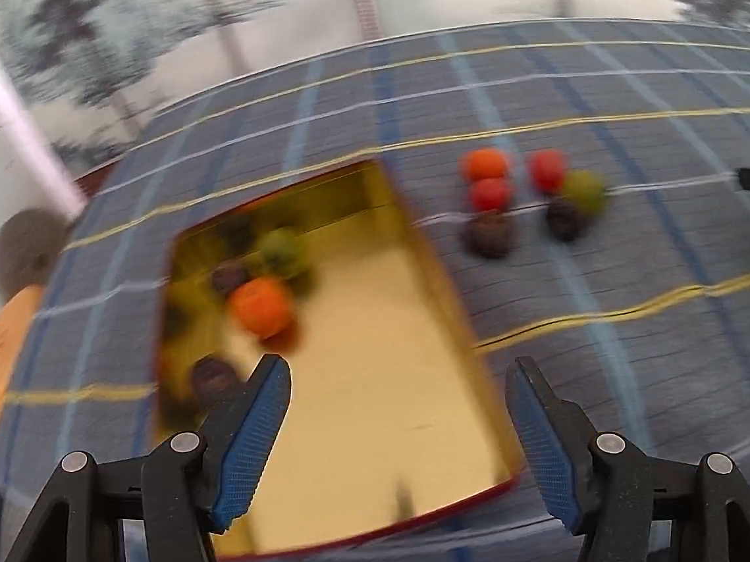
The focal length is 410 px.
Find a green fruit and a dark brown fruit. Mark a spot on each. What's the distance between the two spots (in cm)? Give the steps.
Green fruit: pixel (585, 188), depth: about 25.8 cm
Dark brown fruit: pixel (486, 233), depth: about 26.2 cm
Gap in the image plane: about 7.9 cm
Depth gap = 26.2 - 25.8 = 0.4 cm
Distance = sqrt(gap in the image plane^2 + depth gap^2) = sqrt(7.9^2 + 0.4^2) = 7.9 cm
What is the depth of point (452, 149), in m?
0.361
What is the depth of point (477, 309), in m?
0.247
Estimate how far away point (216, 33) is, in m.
1.010
